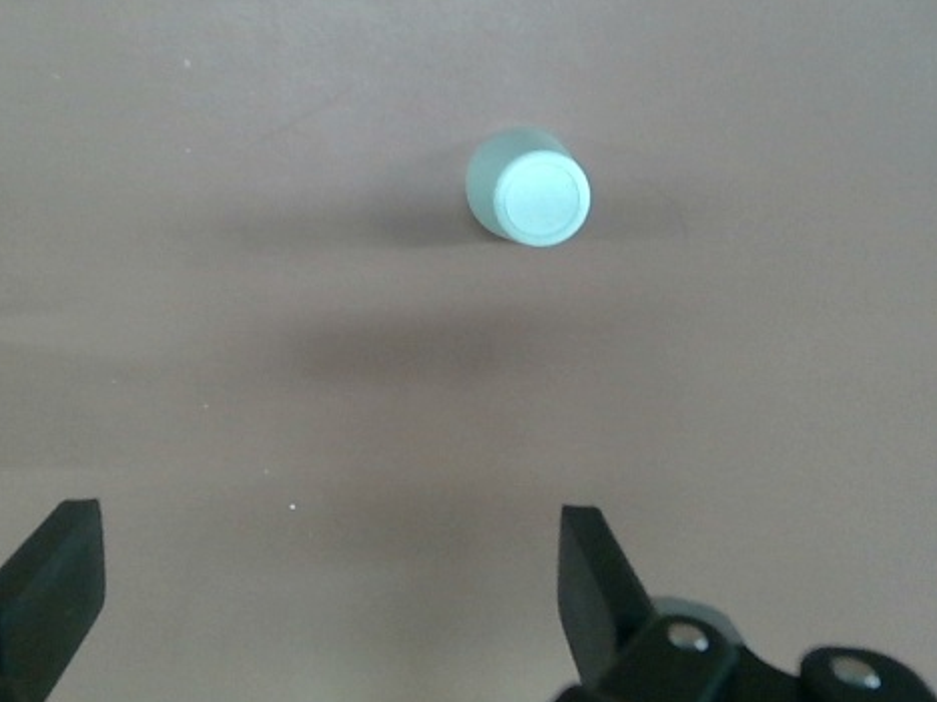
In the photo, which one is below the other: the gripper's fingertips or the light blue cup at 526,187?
The gripper's fingertips
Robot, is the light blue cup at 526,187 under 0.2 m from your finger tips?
No
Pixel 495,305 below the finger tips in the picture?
No
